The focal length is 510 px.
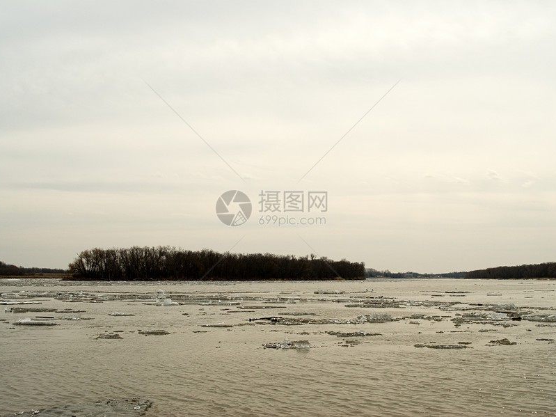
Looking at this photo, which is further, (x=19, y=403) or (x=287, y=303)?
(x=287, y=303)

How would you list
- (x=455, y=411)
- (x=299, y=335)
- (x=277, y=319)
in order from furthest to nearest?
(x=277, y=319) > (x=299, y=335) > (x=455, y=411)

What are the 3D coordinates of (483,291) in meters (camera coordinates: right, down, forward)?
(25.67, 10.37, 64.67)

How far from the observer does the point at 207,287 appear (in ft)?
229

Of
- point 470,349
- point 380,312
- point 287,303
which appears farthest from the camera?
point 287,303

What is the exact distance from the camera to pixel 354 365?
42.2ft

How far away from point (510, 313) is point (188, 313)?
1643cm

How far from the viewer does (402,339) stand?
17.1m

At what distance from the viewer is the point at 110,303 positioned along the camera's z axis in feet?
110

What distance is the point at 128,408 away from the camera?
9.03 metres

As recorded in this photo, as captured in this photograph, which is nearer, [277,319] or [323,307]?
[277,319]

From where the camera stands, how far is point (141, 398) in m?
9.77

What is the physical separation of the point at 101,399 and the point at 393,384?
590 centimetres

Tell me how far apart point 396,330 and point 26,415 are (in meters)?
14.2

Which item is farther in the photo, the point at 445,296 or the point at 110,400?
the point at 445,296

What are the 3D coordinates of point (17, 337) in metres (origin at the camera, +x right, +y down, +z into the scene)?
(-8.47, 4.18, 16.61)

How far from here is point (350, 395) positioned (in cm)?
1007

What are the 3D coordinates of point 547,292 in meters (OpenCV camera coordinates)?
(32.57, 10.11, 62.63)

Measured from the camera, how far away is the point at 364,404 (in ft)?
31.0

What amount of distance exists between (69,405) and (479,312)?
23.7 meters

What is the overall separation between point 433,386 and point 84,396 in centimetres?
700

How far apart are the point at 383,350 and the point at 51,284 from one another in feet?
232

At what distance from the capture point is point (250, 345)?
15787 mm
